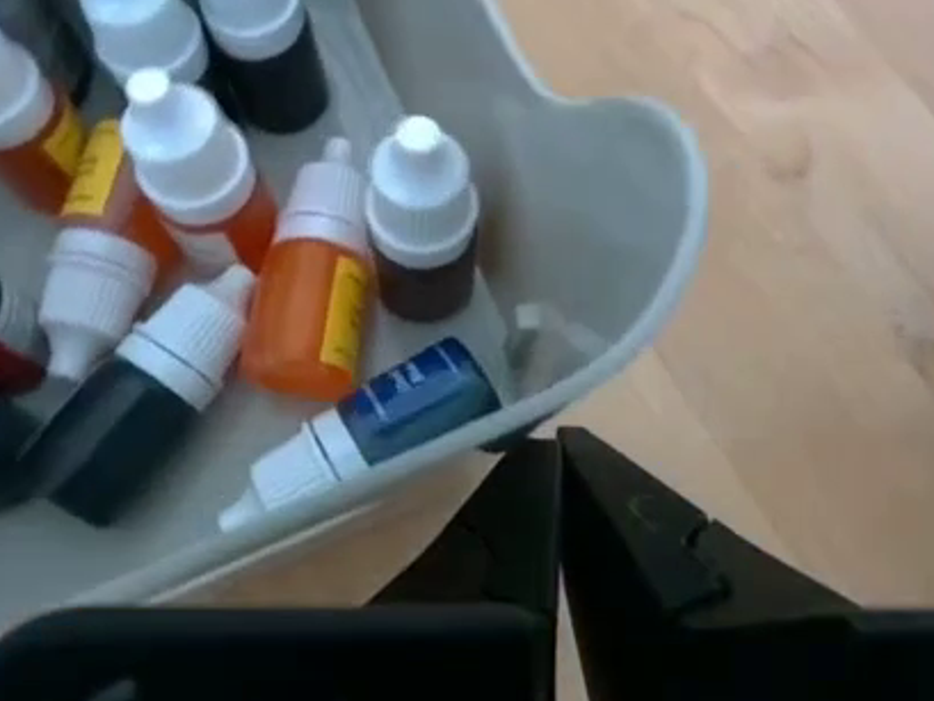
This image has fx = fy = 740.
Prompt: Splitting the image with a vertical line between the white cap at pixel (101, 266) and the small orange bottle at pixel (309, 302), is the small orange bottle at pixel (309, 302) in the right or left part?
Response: right

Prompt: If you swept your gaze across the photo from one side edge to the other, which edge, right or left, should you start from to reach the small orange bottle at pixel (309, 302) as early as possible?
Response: left

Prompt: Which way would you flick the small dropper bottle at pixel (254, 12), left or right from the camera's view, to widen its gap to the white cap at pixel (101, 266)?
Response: right

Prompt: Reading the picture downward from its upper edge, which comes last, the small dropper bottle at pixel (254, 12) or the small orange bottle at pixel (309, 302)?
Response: the small orange bottle

